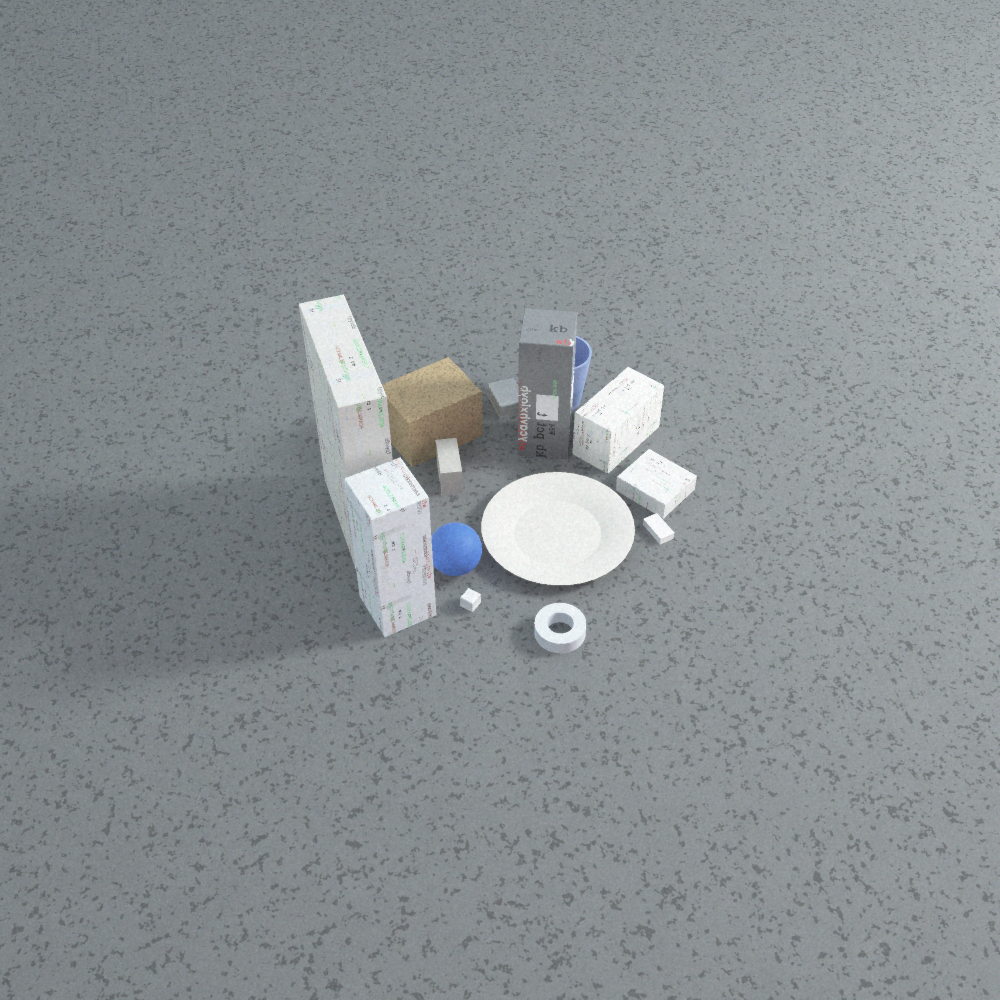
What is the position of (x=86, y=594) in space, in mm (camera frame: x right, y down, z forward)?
(-512, 117, 1543)

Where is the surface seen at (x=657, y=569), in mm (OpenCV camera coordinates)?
(198, 87, 1568)

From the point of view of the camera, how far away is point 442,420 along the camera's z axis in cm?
167.0

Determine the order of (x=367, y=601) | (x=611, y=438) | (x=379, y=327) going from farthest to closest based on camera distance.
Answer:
1. (x=379, y=327)
2. (x=611, y=438)
3. (x=367, y=601)

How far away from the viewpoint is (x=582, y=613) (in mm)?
1496

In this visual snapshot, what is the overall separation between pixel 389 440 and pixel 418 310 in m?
0.583

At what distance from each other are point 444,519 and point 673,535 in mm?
297

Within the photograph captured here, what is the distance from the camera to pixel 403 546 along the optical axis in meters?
1.402

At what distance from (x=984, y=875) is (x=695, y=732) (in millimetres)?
328

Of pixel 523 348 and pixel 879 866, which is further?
pixel 523 348

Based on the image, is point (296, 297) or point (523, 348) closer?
point (523, 348)

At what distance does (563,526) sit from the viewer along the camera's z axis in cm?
161.4

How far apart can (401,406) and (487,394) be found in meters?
0.178

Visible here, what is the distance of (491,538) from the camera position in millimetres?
1586

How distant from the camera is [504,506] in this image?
1627 millimetres

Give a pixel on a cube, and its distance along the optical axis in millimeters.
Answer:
(470, 600), 1511 millimeters

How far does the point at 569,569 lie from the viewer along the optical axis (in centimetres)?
155.7

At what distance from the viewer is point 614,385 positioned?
1.692 meters
